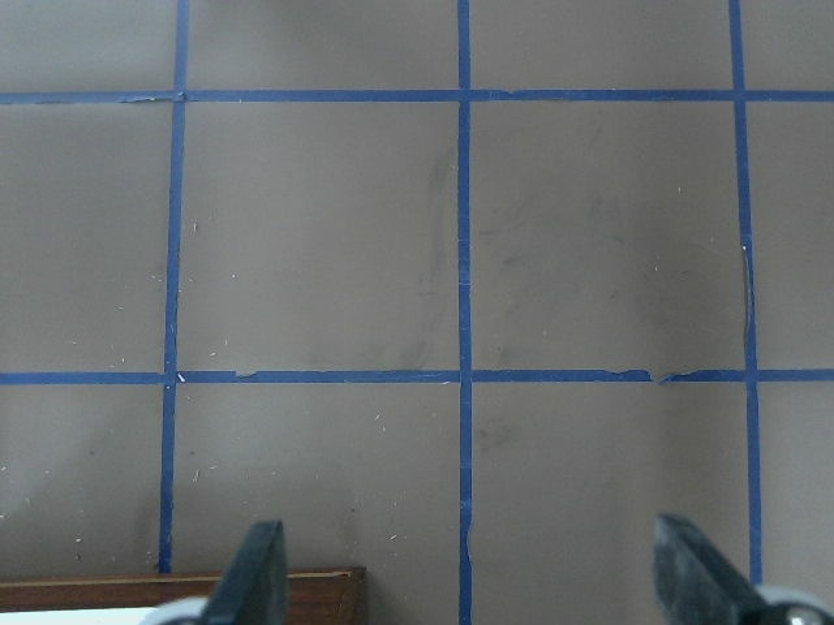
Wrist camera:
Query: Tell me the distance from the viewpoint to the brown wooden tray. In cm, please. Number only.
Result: 45.3
